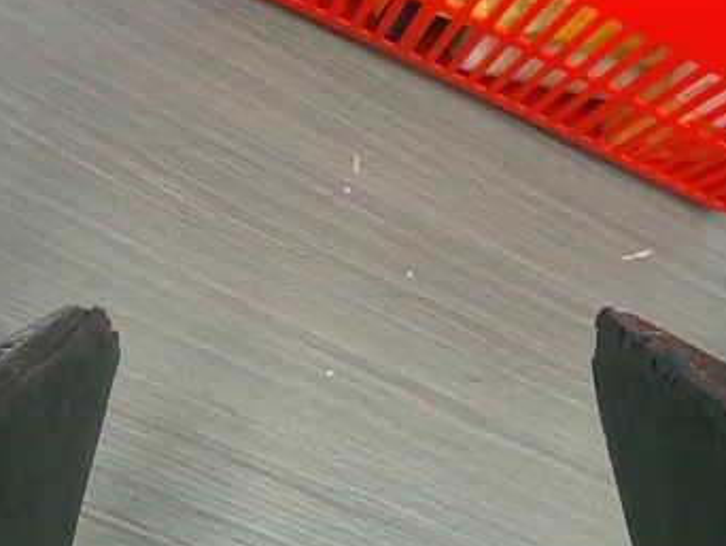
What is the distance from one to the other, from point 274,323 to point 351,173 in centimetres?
9.8

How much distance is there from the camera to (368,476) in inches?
15.15

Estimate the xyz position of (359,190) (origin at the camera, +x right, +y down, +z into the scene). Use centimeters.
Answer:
(-0.2, -4.4, 44.2)

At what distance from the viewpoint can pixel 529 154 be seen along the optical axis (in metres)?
0.498

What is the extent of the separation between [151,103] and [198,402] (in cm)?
15.3

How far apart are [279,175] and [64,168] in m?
0.104

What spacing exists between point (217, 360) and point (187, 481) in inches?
2.15

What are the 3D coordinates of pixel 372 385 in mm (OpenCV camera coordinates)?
(5, 53, 403)

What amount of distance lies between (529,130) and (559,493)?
0.215 m

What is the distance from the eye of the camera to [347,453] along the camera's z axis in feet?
1.264

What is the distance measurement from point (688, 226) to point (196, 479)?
1.138ft

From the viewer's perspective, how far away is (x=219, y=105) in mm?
429

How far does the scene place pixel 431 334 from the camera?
1.397 ft

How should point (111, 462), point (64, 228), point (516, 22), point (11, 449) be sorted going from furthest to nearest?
point (516, 22) → point (64, 228) → point (111, 462) → point (11, 449)

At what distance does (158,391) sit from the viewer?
363 millimetres

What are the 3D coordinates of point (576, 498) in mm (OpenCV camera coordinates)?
(107, 112, 422)

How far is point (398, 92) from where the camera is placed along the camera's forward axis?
1.565 ft

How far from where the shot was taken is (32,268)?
36.2cm

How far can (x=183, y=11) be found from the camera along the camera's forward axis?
0.442 metres

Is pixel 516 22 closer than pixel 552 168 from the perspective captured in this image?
Yes

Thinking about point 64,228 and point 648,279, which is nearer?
point 64,228

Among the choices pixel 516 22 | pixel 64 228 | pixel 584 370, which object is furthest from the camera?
pixel 584 370
